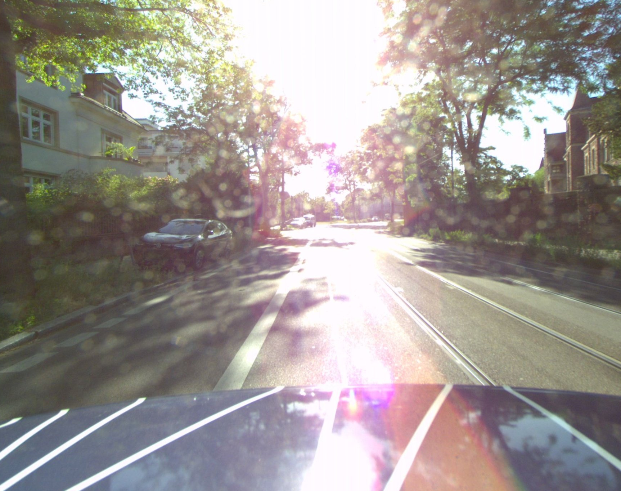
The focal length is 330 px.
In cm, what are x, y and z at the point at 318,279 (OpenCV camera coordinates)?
(27, 88, 884)

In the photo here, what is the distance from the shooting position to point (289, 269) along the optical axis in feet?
36.0

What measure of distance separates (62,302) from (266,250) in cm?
1178

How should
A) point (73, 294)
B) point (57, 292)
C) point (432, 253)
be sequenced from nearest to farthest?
point (57, 292) < point (73, 294) < point (432, 253)

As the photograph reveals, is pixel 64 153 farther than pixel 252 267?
Yes

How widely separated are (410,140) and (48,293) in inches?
901

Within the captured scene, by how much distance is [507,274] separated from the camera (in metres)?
8.86

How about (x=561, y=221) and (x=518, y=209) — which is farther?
(x=518, y=209)

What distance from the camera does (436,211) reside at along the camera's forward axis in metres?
29.4

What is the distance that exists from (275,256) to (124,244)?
6.11 metres

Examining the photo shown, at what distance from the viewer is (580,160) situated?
1968 inches

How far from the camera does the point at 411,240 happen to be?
21.6 metres

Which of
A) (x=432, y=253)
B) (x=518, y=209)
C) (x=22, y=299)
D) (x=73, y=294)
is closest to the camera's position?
(x=22, y=299)

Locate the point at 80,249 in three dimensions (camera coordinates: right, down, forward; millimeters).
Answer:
(-7663, 90, 11836)

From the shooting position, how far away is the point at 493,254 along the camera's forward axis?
1244 cm

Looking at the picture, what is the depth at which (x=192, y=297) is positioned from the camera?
305 inches

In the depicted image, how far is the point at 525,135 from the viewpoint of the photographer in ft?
53.1

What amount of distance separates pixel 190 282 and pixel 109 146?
1668cm

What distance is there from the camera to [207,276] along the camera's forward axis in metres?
10.5

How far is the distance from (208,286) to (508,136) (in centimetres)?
1779

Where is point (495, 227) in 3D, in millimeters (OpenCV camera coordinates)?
(11335, -1101, 18909)

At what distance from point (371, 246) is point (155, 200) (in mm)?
14484

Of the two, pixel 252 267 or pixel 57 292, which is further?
pixel 252 267
